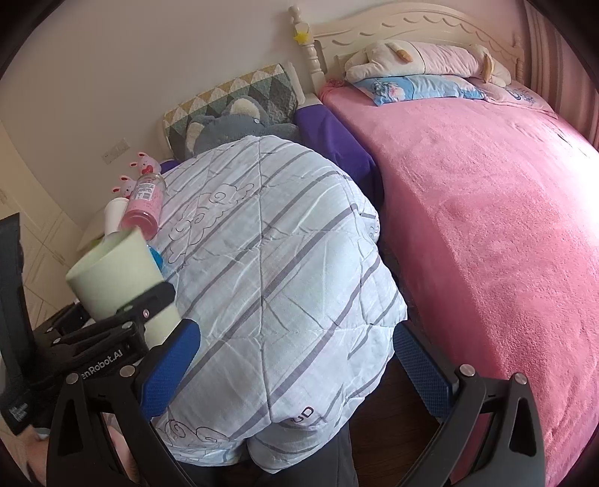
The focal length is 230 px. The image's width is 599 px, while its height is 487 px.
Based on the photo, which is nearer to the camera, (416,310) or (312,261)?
(312,261)

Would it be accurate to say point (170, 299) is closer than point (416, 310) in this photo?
Yes

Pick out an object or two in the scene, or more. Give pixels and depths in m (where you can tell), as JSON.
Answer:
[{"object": "striped quilt", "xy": [270, 262], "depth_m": 0.226}, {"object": "carved cream headboard", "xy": [411, 26]}, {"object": "grey plush animal", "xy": [239, 124], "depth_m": 0.831}, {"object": "wide bed", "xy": [486, 232], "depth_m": 0.324}, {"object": "long soft toy", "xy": [423, 60]}]

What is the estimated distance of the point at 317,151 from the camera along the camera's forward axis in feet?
2.011

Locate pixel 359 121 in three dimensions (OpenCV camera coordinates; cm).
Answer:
(22.1, -46.2, 67.2)

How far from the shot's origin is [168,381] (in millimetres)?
72

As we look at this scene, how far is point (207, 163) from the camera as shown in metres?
0.427

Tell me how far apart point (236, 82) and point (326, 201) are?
1035mm

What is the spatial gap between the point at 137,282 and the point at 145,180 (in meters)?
0.319

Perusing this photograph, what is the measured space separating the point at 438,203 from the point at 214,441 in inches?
20.74

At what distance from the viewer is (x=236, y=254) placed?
0.814 ft

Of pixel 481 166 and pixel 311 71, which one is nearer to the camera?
pixel 481 166

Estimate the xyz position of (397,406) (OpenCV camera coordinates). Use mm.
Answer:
(268, 389, 469)

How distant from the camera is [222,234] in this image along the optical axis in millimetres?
273

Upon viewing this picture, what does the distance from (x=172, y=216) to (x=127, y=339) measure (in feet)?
0.993

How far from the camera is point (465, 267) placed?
0.316m

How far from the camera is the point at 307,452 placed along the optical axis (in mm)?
203

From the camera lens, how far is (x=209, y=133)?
2.762ft
